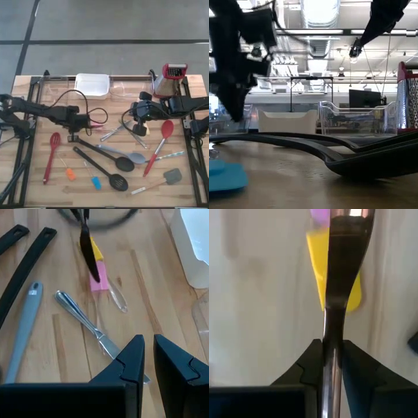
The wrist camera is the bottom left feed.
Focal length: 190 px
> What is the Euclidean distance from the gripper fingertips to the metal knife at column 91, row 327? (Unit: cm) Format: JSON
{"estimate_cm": 22}
